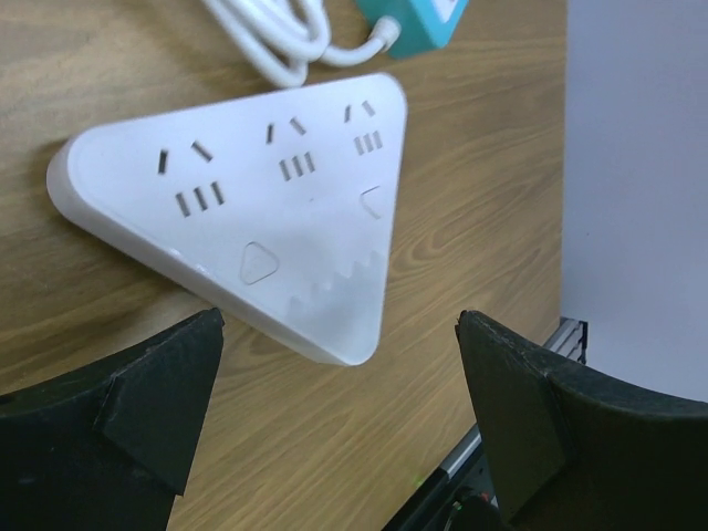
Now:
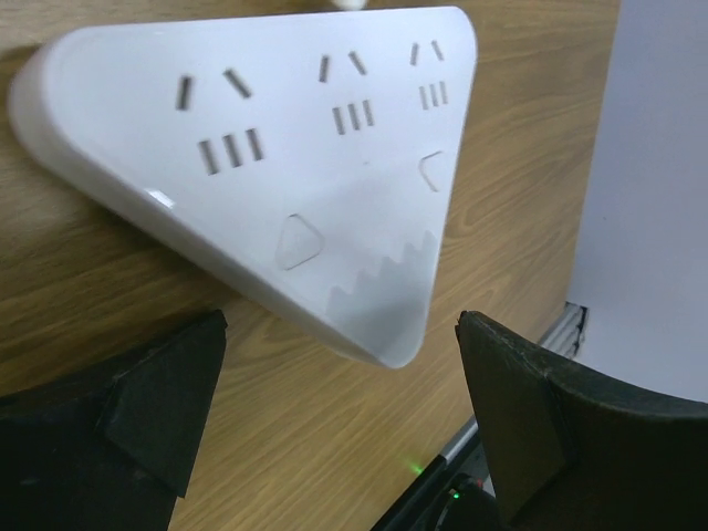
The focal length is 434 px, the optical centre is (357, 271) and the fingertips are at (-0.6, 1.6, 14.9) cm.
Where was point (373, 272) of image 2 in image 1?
[325, 285]
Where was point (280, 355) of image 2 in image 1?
[266, 366]
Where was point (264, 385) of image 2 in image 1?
[254, 392]
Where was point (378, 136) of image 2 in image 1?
[321, 179]
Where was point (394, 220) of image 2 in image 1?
[341, 243]
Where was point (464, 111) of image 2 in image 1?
[398, 152]
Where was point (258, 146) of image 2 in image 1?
[220, 194]
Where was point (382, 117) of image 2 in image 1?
[322, 164]
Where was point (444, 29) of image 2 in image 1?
[373, 91]
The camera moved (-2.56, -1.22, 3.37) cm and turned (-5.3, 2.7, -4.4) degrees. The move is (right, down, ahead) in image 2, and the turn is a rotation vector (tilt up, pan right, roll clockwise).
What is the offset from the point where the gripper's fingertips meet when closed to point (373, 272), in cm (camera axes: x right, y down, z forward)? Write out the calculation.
Match in image 1: (325, 285)
Lens distortion: small
Corrected for the turn = (325, 285) rotated by (5.3, -2.7, 4.4) degrees = (305, 242)
Parallax in x = 305 - 373 = -68 px
Pixels from centre = 305 - 357 = -52 px
Depth = (focal length * move right - pixels from centre * move ahead) / parallax = (434 * (-2.56) - (-52) * 3.37) / (-68) = (-1111.04 - (-175.24)) / (-68) = -935.8 / (-68) = 13.8 cm
Right of the camera = (x - centre x) * depth / focal length = (373 - 357) * 13.8 / 434 = 0.5 cm
Down from the camera = (y - centre y) * depth / focal length = (272 - 271) * 13.8 / 434 = 0.0 cm
Offset = (right, down, depth) - fingertips = (0.5, 0.0, 13.8) - (-0.6, 1.6, 14.9) = (1.1, -1.6, -1.1) cm
Between the fingers? no
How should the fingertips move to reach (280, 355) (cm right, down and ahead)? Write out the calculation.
Match in image 1: (266, 366)
Lens distortion: small
Corrected for the turn = (266, 366) rotated by (5.3, -2.7, 4.4) degrees = (240, 318)
Parallax in x = 240 - 280 = -40 px
Pixels from centre = 240 - 357 = -117 px
Depth = (focal length * move right - pixels from centre * move ahead) / parallax = (434 * (-2.56) - (-117) * 3.37) / (-40) = (-1111.04 - (-394.29)) / (-40) = -716.75 / (-40) = 17.9 cm
Right of the camera = (x - centre x) * depth / focal length = (280 - 357) * 17.9 / 434 = -3.2 cm
Down from the camera = (y - centre y) * depth / focal length = (355 - 271) * 17.9 / 434 = 3.5 cm
Offset = (right, down, depth) - fingertips = (-3.2, 3.5, 17.9) - (-0.6, 1.6, 14.9) = (-2.6, 1.9, 3.0) cm
Between the fingers? no
